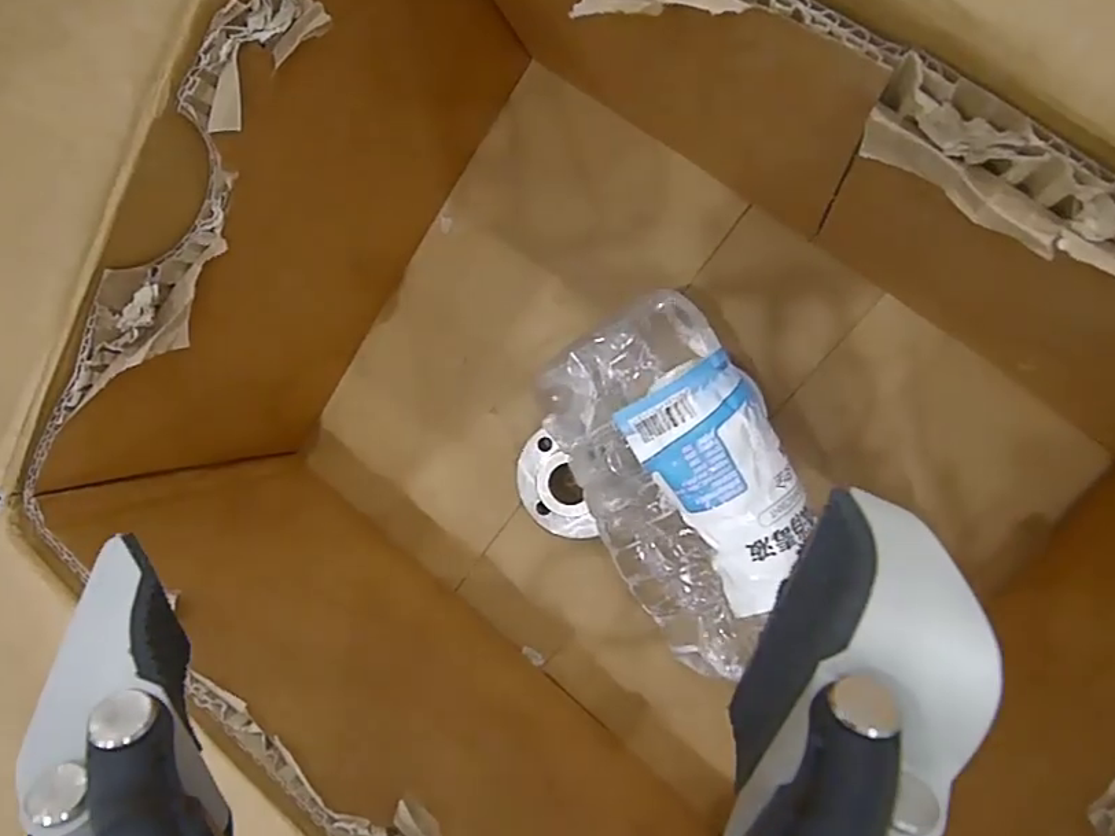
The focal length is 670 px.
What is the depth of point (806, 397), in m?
0.271
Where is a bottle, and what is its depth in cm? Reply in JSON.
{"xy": [690, 483], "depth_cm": 23.3}
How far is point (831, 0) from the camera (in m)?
0.120
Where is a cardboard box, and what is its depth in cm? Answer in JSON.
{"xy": [470, 111], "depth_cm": 28.4}
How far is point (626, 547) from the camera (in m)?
0.268
